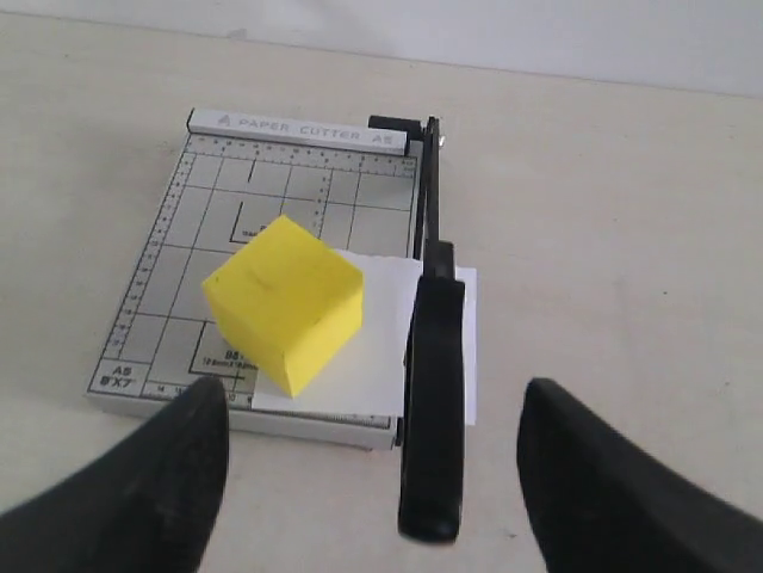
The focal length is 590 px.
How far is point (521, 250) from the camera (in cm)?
43.9
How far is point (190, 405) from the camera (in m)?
0.10
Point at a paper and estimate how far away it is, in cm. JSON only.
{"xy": [361, 382], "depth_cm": 33.9}
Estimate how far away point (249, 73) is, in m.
0.54
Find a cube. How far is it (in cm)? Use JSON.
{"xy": [284, 299], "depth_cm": 30.2}
